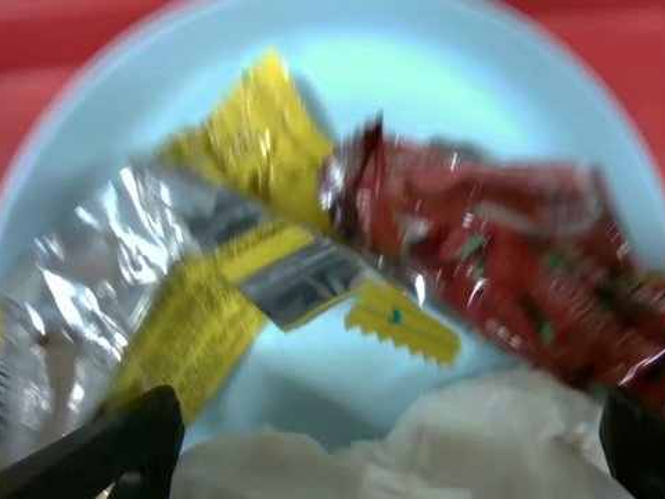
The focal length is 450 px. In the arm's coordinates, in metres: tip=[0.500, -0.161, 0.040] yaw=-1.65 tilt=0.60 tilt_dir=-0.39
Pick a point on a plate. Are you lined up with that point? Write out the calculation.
Plate: at (507, 69)
Going straight down, the gripper lands at: (364, 378)
Error right in the image ≈ 0.041 m
Error up in the image ≈ 0.095 m
Image right, in the arm's axes = (cos(yaw), sin(yaw)) = (cos(-1.65), sin(-1.65)) = (-0.079, -0.997)
Image up, in the arm's axes = (-sin(yaw), cos(yaw)) = (0.997, -0.079)
Move = error right * image right + error up * image up = 0.041 * (-0.079, -0.997) + 0.095 * (0.997, -0.079) = (0.091, -0.048) m
Goal = tip + move = (0.500, -0.161) + (0.091, -0.048) = (0.591, -0.209) m
Length of the move = sqrt(0.091^2 + (-0.048)^2) = 0.103 m
Lined up (within 0.02 m)? 0.103 >= 0.02, so no
